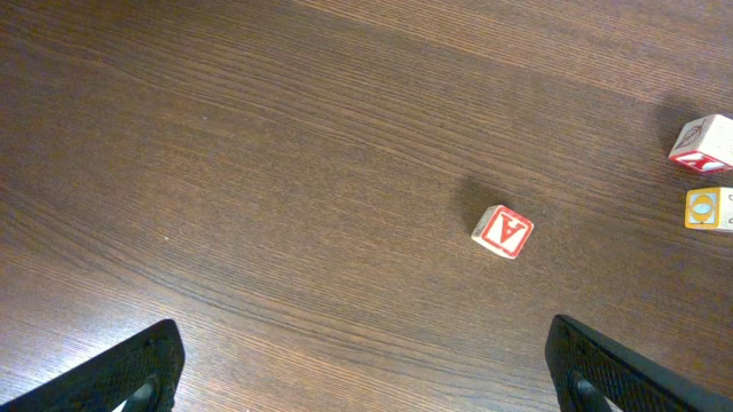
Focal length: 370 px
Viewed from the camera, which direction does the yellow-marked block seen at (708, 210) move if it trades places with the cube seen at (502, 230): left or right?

left

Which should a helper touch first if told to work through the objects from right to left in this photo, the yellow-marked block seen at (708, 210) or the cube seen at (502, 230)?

the yellow-marked block

